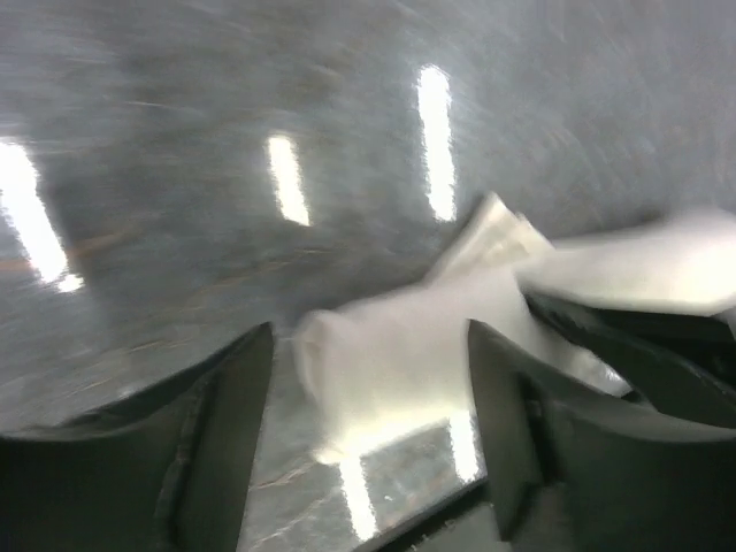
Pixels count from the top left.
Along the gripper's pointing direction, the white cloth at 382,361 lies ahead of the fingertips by 7 mm.
